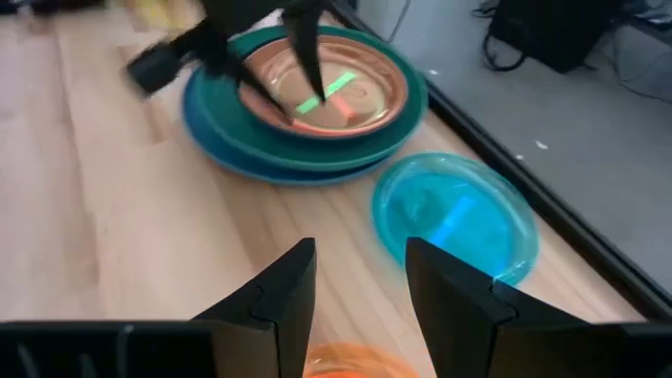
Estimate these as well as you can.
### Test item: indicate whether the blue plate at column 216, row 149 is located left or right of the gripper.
Left.

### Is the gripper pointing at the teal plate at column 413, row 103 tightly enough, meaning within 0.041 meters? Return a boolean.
False

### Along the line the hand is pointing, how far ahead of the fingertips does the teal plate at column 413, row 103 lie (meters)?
0.298 meters.

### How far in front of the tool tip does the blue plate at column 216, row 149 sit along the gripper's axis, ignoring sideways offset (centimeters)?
22.7 centimeters.

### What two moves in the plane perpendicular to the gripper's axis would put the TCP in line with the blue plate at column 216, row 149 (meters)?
0.123 meters left, then 0.022 meters down.

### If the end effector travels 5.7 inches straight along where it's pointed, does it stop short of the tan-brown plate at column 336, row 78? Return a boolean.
True

